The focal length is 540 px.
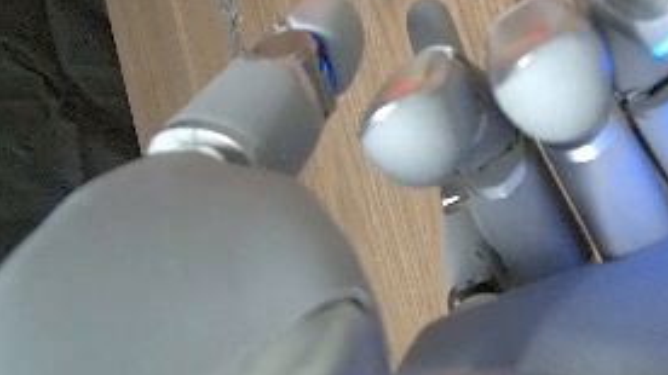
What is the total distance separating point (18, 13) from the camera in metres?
0.64

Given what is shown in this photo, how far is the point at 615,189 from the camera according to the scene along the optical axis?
8.2 centimetres

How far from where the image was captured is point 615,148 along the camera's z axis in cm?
8.1

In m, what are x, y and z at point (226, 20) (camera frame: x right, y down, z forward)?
(-0.077, -0.120, 0.445)

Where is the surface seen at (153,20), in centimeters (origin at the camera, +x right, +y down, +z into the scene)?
(-16.0, -14.7, 56.3)

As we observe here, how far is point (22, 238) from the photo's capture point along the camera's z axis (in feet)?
2.07

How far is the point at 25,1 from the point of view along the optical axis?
0.65 m

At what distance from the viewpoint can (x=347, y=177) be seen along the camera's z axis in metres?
0.35

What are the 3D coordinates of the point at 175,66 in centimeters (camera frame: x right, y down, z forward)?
(-13.4, -10.3, 53.9)

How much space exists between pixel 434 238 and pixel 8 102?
505 millimetres

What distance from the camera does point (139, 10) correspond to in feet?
1.92

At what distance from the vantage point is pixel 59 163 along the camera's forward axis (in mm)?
647

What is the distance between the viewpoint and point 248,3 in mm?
412
